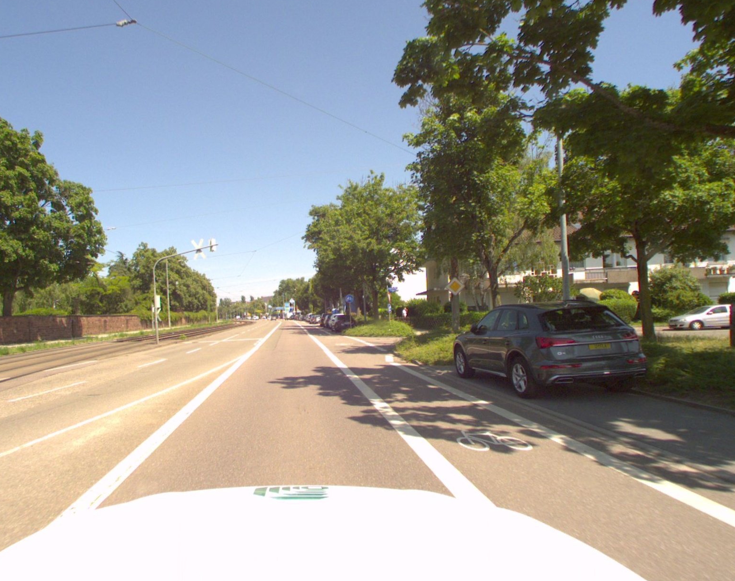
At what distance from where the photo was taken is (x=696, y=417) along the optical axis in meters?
6.93

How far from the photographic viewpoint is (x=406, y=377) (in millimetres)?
11518

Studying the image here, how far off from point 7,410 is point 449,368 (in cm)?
1045

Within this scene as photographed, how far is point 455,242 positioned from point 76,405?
47.4ft

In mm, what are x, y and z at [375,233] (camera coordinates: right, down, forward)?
(269, -4073, 34290)

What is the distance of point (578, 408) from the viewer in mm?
7762

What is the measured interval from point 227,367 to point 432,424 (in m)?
8.46

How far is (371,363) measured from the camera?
48.9 ft

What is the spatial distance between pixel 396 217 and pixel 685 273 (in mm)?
20582

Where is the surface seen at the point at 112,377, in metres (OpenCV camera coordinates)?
(-7.04, 2.37, 11.61)

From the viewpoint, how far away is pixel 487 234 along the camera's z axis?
18018mm

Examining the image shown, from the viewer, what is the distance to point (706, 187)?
1687 centimetres

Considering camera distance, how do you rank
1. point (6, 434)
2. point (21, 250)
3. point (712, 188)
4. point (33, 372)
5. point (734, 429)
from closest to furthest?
1. point (6, 434)
2. point (734, 429)
3. point (33, 372)
4. point (712, 188)
5. point (21, 250)

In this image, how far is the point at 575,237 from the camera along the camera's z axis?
23.4 meters

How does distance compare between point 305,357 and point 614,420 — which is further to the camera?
point 305,357

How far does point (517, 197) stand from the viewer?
57.8 feet

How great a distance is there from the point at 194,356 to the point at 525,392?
13407 millimetres

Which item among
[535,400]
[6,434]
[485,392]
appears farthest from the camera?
[485,392]

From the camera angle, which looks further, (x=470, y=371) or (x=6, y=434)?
(x=470, y=371)

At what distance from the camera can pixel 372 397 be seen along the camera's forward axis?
8504 millimetres

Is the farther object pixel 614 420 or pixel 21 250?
pixel 21 250

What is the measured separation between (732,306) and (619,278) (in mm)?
24686

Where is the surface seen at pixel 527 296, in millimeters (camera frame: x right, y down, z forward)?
(12403, 558, 40301)
